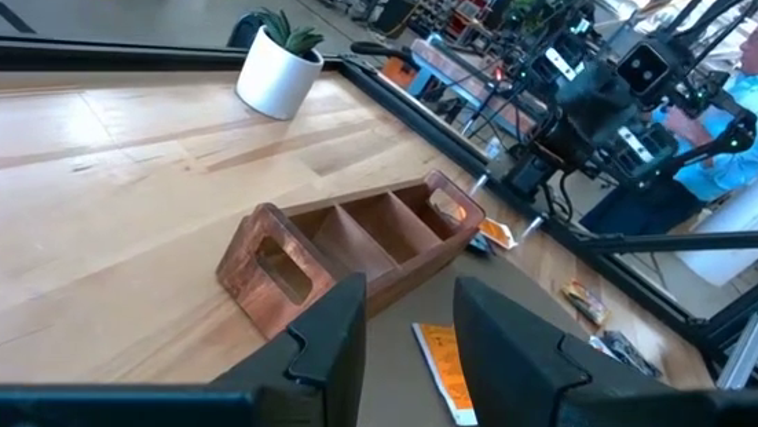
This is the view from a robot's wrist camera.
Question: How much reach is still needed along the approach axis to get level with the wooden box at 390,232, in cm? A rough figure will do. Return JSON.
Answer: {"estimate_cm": 25}

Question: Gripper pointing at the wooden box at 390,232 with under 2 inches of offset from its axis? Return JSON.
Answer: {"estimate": false}

